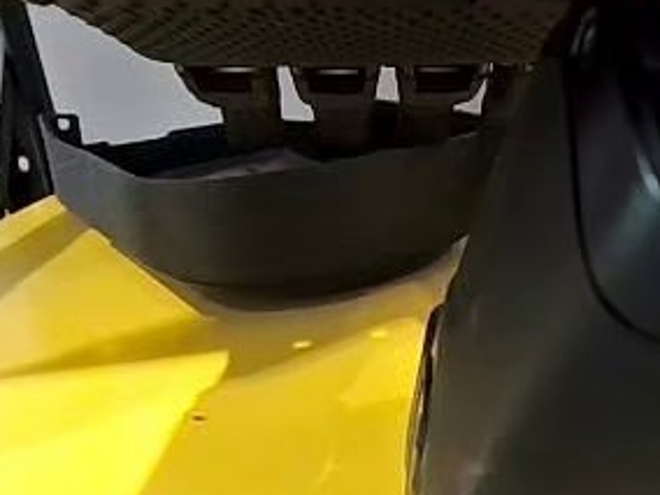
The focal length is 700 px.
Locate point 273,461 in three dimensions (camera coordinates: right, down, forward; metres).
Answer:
(-0.010, 0.037, 0.128)

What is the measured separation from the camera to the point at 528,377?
0.06m

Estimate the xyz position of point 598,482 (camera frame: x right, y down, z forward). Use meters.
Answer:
(0.026, 0.022, 0.067)

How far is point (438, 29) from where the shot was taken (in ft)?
0.25

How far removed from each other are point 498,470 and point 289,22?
5.2cm

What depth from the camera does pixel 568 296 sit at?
0.06m

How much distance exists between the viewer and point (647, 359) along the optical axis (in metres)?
0.06

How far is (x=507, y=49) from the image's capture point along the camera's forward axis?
0.08 metres

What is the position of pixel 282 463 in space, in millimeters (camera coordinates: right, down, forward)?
(-8, 37, 127)

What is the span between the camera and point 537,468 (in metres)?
0.07

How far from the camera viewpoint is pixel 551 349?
2.41 inches

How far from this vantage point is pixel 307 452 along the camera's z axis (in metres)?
0.13

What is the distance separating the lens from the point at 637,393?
0.06 meters

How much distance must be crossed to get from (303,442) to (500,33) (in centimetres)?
8.3
